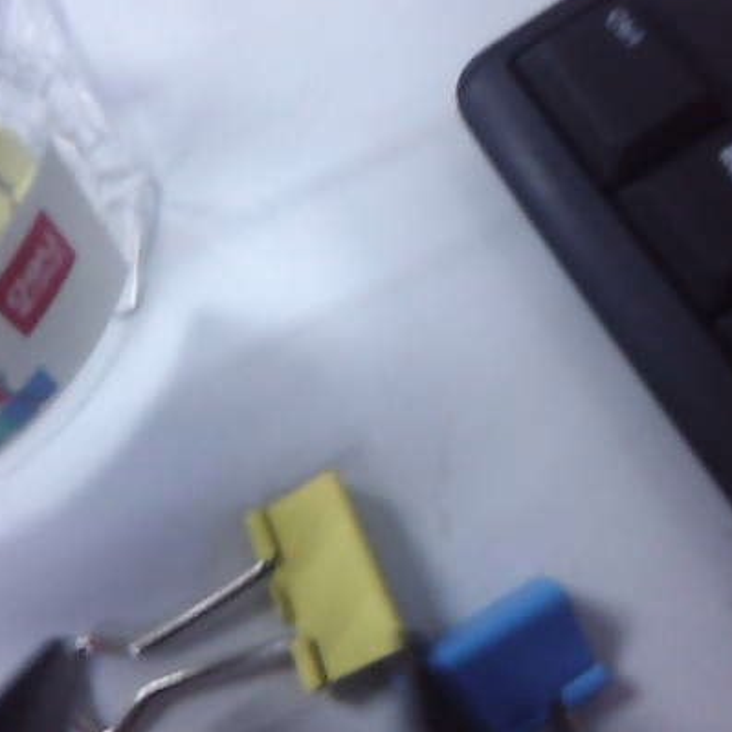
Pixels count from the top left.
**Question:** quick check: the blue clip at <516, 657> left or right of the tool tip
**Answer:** right

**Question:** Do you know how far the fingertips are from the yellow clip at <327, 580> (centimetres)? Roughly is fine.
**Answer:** 2 cm

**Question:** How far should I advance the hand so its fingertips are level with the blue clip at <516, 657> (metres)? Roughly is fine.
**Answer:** 0.01 m

